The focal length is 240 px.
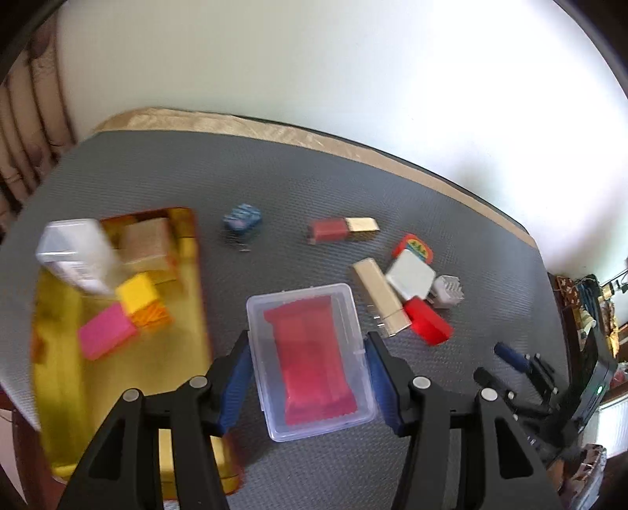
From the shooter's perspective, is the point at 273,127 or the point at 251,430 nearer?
the point at 251,430

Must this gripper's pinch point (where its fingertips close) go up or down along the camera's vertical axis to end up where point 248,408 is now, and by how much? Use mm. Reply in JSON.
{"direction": "down", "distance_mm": 79}

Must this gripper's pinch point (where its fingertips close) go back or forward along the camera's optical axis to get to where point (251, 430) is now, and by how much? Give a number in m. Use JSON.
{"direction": "forward", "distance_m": 0.032}

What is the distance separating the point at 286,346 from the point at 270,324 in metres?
0.01

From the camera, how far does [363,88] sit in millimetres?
332

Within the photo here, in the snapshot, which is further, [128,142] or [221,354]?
[128,142]

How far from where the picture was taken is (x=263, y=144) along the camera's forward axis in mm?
350

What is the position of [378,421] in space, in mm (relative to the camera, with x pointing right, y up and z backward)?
(62, -139, -185)

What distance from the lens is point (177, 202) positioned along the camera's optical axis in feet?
0.84

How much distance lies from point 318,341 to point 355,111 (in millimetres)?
436

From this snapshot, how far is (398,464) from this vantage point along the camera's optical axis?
6.45 inches

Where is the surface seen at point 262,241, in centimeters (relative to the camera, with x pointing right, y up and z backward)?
(-5.2, 3.1, -25.5)

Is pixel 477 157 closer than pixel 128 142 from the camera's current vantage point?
No

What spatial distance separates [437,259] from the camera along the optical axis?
0.30 metres

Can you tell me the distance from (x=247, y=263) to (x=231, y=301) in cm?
4.4

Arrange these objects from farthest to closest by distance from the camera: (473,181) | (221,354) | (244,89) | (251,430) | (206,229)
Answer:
1. (473,181)
2. (244,89)
3. (206,229)
4. (221,354)
5. (251,430)

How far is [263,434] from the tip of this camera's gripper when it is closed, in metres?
0.11

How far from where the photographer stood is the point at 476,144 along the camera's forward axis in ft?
1.20

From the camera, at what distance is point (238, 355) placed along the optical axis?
3.56 inches

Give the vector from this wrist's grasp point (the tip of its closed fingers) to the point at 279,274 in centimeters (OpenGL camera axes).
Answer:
(-3.1, 3.1, -10.9)

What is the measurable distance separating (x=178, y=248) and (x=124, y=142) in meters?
0.30

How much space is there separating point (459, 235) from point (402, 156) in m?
0.21

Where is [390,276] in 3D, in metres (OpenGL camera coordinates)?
(0.082, -0.006, -0.240)

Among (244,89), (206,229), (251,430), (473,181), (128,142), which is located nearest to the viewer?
(251,430)

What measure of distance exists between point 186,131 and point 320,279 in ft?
1.18

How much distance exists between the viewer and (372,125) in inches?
15.62

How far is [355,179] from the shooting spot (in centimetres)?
34.5
